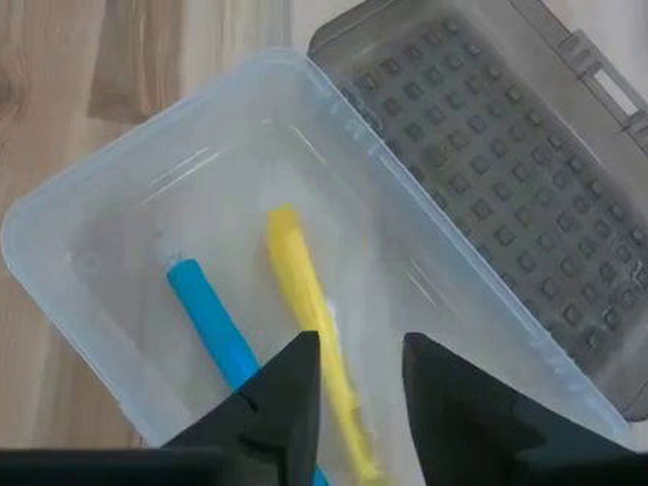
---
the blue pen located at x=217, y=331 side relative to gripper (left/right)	Left
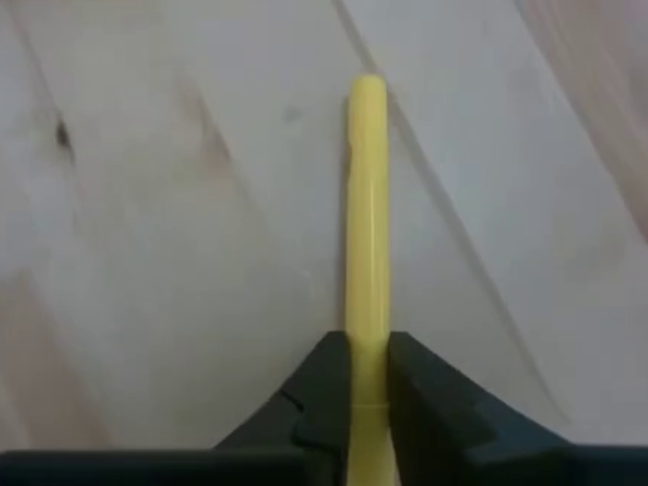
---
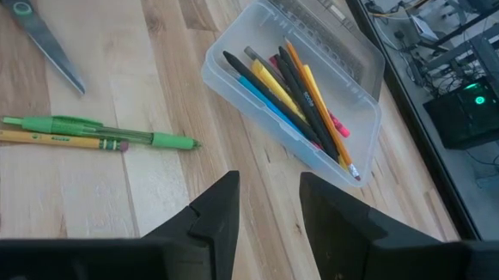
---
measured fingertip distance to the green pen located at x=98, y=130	158 mm
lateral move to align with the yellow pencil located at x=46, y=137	Left: 148 mm
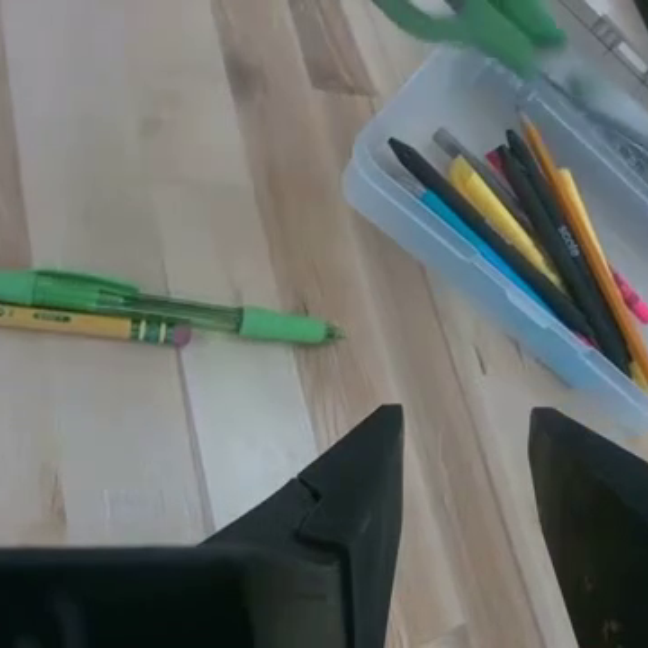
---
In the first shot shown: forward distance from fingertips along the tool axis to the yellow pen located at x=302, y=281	87 mm
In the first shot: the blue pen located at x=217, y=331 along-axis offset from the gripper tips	64 mm
